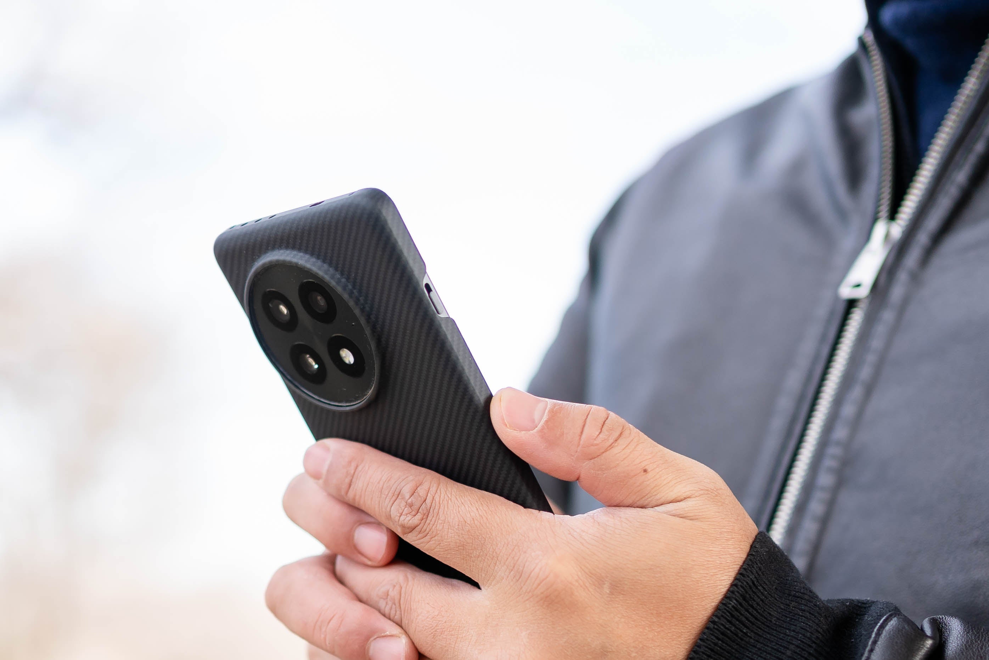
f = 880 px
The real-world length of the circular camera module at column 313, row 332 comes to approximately 55 mm.
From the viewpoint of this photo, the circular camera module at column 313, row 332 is 278 mm away.
